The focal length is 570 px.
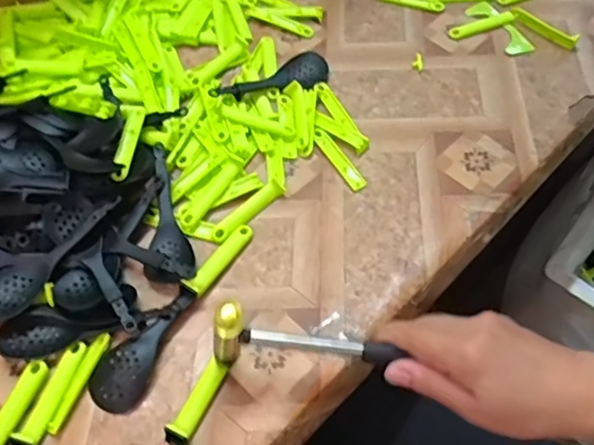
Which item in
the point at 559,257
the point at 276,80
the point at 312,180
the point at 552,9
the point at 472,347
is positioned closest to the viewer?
the point at 472,347

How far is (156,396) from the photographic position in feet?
1.325

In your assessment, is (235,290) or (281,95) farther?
(281,95)

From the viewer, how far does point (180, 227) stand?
472mm

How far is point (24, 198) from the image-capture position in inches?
17.08

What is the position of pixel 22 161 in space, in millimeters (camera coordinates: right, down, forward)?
(-222, -50, 457)

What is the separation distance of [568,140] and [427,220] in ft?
0.584

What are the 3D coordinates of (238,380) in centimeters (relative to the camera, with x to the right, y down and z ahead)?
(-4.3, 11.5, 41.3)

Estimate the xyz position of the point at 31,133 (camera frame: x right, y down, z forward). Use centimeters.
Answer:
(-22.9, -7.7, 49.0)

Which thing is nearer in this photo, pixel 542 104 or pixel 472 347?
pixel 472 347

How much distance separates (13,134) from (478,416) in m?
0.419

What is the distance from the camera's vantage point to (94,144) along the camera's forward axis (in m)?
0.494

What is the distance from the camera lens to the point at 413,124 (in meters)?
0.554

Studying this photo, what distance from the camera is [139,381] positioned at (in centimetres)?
40.1

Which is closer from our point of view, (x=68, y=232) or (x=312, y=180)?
(x=68, y=232)

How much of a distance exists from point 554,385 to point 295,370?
0.173 m

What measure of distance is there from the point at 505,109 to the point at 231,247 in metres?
0.305

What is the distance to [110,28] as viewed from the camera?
1.874ft

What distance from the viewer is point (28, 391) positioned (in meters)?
0.390

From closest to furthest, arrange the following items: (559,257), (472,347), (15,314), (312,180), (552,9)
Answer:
(472,347) < (15,314) < (312,180) < (552,9) < (559,257)

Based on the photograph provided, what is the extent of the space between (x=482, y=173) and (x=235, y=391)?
29.5 cm

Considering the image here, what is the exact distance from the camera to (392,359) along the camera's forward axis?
0.384m

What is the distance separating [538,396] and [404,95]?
0.324 m
